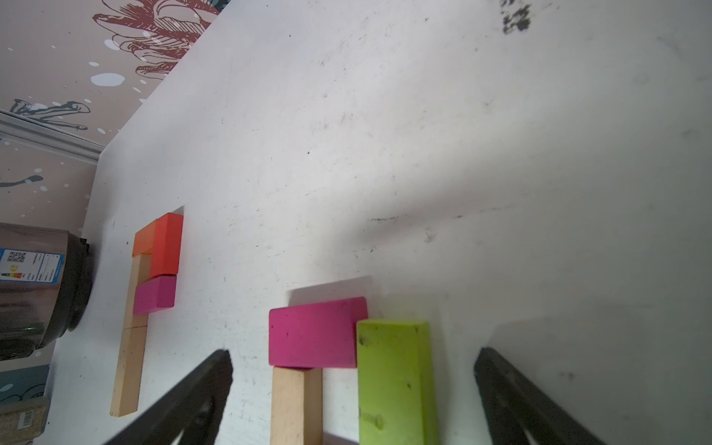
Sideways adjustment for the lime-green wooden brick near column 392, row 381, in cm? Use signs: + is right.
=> 1.5
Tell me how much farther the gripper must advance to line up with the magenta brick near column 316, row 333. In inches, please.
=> 1.1
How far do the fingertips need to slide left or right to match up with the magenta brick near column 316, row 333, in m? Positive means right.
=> -0.020
